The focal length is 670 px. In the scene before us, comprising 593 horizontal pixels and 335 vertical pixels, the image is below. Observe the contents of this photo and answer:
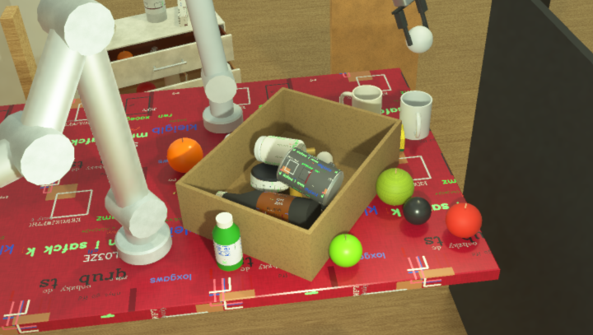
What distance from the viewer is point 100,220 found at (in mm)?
1405

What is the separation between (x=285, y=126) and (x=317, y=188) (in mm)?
407

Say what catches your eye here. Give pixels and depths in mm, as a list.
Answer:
- can [266, 179]: 1389 mm
- ball [420, 39]: 1627 mm
- mug [416, 115]: 1533 mm

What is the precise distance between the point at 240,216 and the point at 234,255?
74 millimetres

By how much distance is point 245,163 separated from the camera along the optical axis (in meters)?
1.504

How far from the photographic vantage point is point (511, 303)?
1.876m

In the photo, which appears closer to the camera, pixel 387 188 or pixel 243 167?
pixel 387 188

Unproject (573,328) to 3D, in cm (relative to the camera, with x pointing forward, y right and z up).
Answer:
(151.8, 61.7, -35.8)

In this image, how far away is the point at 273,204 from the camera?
1311 mm

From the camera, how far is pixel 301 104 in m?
1.558

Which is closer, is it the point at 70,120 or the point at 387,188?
the point at 387,188

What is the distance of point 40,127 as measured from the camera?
0.967m

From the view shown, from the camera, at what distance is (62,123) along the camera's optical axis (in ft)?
3.263

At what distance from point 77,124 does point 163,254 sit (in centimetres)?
56.0

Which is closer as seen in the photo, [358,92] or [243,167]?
[243,167]

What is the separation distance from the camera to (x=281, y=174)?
1272mm

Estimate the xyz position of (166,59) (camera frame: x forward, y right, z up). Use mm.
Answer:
(2692, -522, 434)

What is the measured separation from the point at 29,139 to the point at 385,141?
0.718 metres
